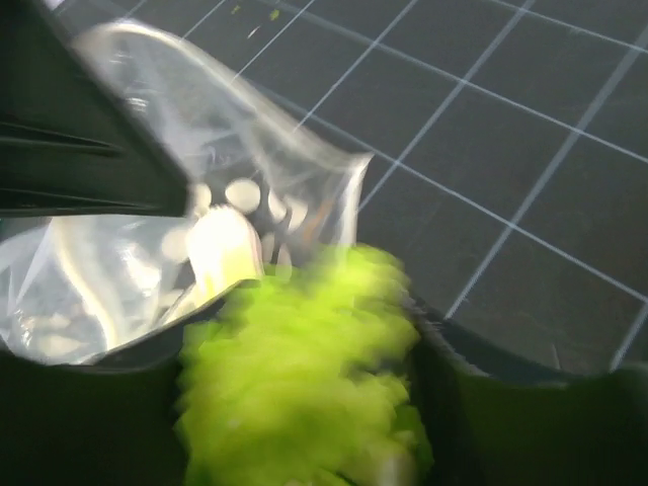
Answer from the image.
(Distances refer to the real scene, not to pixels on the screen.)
est. distance the point at <576, 339> to the point at <27, 174> = 31.7 cm.
the point at <581, 143> z distance from camera = 32.6 cm.
farther from camera (the point at <179, 187> vs the point at <320, 458>) = The point at <179, 187>.
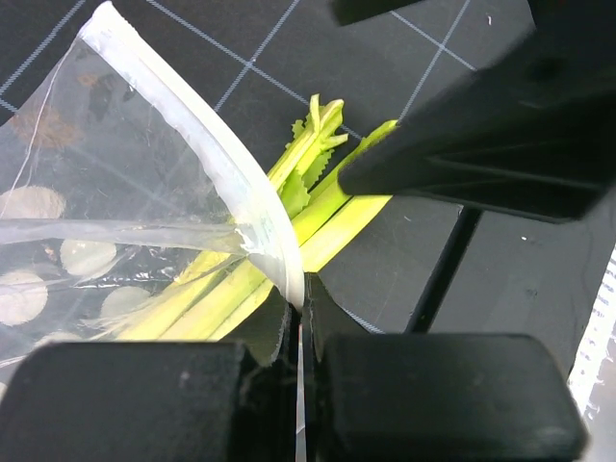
est. distance the point at <365, 295> to the point at <448, 178> = 13.0 cm.
the point at <546, 329> z distance from camera = 26.2 cm.
farther from camera (the point at <448, 178> vs the point at <495, 132>) = The point at <448, 178>.
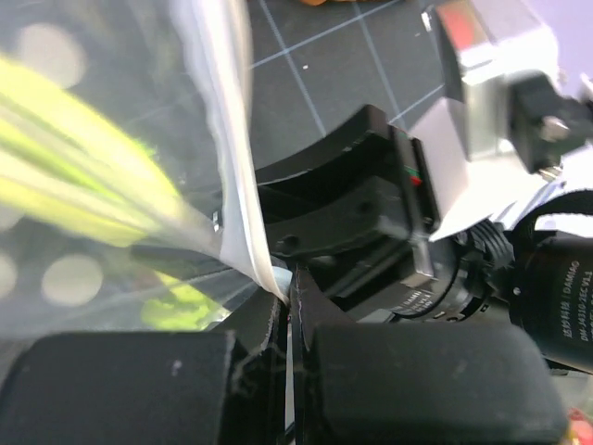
est. distance the point at <419, 134> to the point at <45, 402> = 15.0 cm.
the point at <313, 175> z distance from camera = 15.8 cm.
farther from camera (the point at <511, 82> vs the point at <561, 329>) = The point at <561, 329>.
